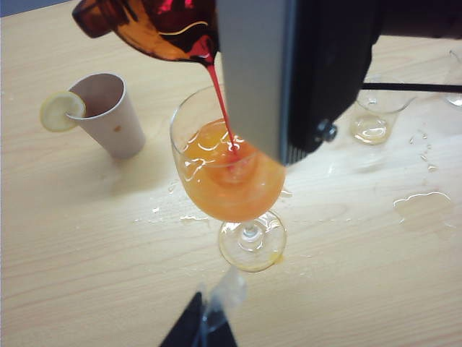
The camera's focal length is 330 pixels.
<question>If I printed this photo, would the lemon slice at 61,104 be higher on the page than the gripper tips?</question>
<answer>Yes.</answer>
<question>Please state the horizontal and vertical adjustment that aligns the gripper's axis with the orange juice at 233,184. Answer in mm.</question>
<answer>It's 6 mm to the right and 25 mm down in the gripper's frame.</answer>
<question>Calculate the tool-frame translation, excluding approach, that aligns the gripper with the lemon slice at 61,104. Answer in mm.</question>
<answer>Aligning the claw with the lemon slice at 61,104 in gripper coordinates takes 186 mm to the left and 29 mm down.</answer>
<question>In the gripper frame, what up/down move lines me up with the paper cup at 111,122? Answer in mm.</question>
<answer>The gripper's vertical error to the paper cup at 111,122, expressed in its own frame, is 52 mm down.</answer>
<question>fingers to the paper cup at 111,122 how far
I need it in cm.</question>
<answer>Around 33.0 cm, I'd say.</answer>
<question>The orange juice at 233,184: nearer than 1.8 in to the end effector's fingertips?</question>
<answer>No.</answer>
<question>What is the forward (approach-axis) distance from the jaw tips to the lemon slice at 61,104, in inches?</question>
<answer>11.3 in from the fingertips.</answer>
